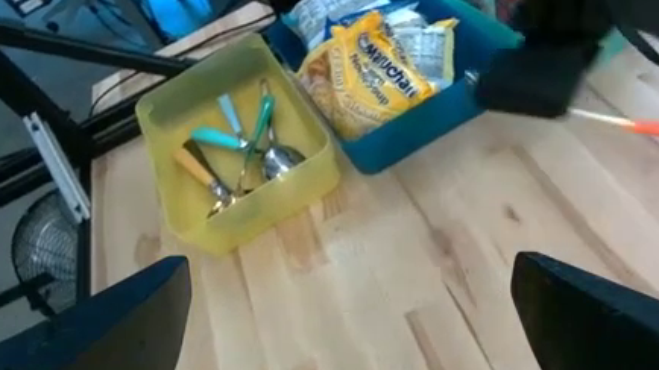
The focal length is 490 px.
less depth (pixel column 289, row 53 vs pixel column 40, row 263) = pixel column 289, row 53
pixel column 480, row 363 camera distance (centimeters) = 38.7
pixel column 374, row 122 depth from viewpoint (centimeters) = 48.4
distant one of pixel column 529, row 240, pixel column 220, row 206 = pixel column 220, row 206
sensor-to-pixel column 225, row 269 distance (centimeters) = 51.9
